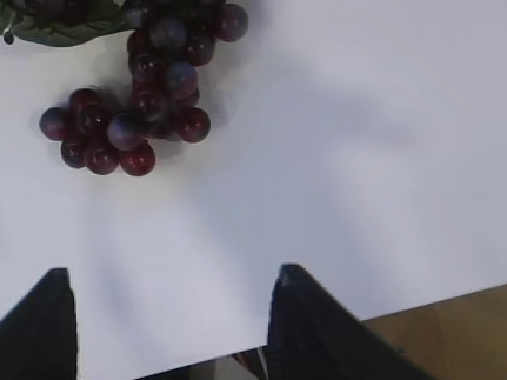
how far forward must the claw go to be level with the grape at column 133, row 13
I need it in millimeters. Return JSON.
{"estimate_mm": 195}
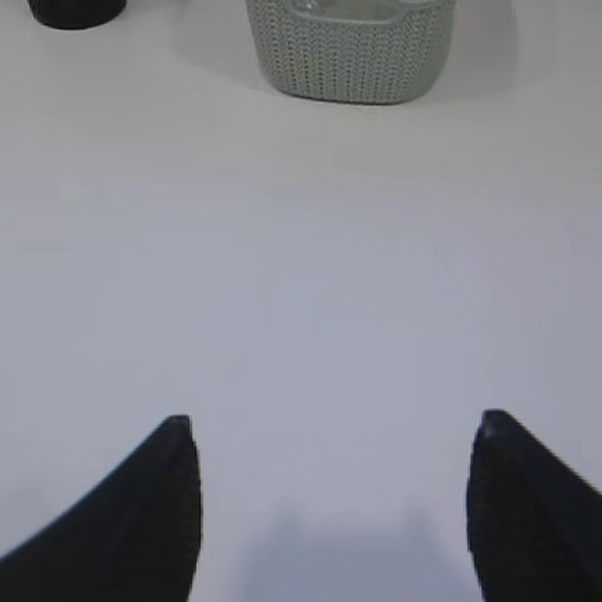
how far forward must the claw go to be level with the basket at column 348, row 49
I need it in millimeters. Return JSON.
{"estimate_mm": 403}
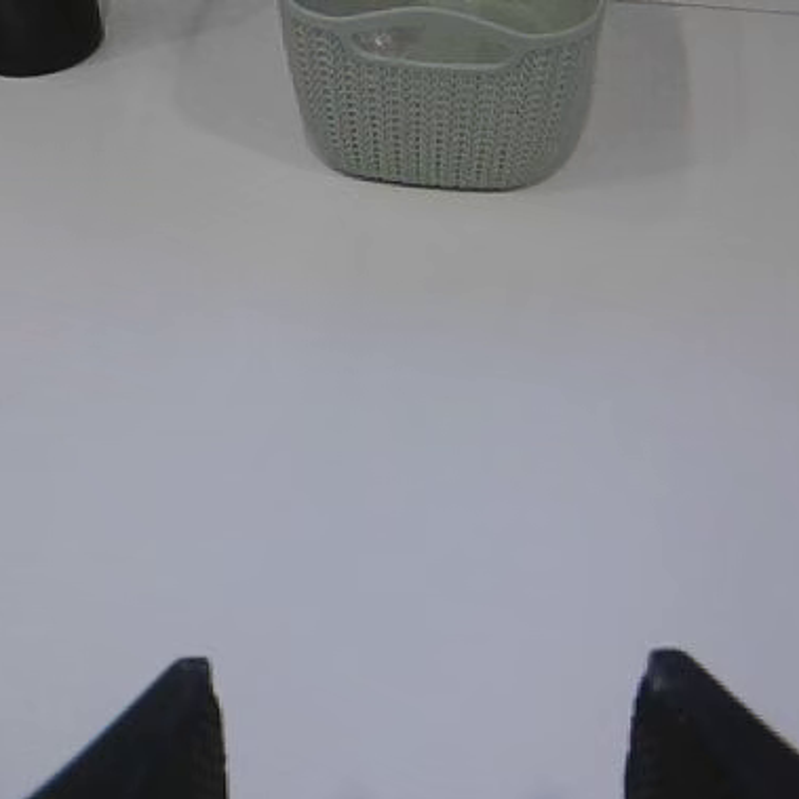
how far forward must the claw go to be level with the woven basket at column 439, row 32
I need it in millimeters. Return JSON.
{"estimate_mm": 385}
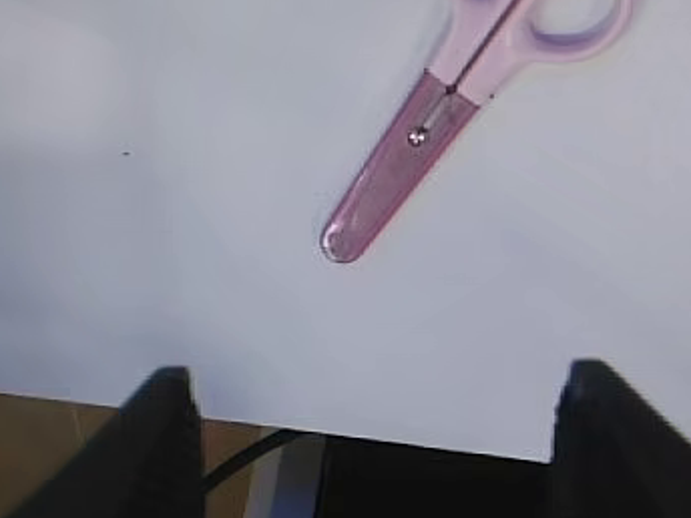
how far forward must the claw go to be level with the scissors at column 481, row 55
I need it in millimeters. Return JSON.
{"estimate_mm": 151}
